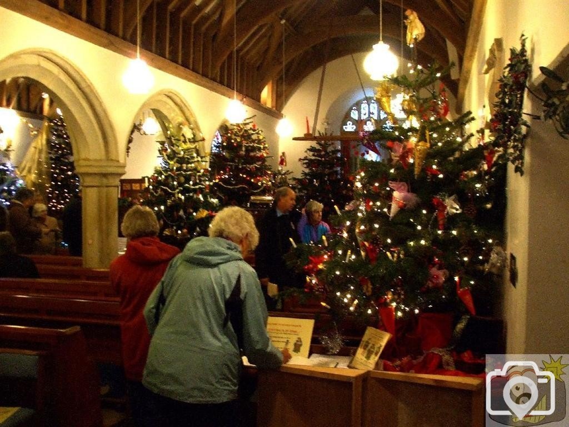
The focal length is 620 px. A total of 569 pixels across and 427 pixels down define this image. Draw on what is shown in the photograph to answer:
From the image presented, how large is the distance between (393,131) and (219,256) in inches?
65.5

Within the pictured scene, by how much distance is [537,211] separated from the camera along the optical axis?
107 inches

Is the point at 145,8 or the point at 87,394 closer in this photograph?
the point at 87,394

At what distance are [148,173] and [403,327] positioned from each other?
11752mm

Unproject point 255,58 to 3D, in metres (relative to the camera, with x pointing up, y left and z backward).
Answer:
(3.47, 0.64, -13.84)

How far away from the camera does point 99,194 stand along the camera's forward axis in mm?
8031

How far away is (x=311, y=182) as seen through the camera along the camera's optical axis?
1348cm

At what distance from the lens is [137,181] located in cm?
1198

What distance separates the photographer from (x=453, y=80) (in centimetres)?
1341

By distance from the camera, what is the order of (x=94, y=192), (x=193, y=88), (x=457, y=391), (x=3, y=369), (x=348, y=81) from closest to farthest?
(x=457, y=391)
(x=3, y=369)
(x=94, y=192)
(x=193, y=88)
(x=348, y=81)

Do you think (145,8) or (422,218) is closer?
(422,218)

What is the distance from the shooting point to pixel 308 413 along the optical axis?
2.66m

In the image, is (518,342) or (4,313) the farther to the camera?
(4,313)

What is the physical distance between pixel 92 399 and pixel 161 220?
16.3 ft

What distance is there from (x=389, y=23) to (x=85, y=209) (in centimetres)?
878

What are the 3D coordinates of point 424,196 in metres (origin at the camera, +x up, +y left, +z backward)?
(0.10, -0.80, -3.50)

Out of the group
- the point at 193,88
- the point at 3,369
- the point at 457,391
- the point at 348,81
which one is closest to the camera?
the point at 457,391

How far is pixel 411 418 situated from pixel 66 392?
1891 mm

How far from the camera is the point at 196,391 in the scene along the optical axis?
92.7 inches

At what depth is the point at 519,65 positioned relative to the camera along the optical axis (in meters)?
2.80

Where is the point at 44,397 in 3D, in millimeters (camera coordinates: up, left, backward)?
(-945, 1232, -3164)

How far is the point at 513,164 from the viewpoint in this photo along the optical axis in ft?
10.2

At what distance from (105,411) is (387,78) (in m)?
2.82
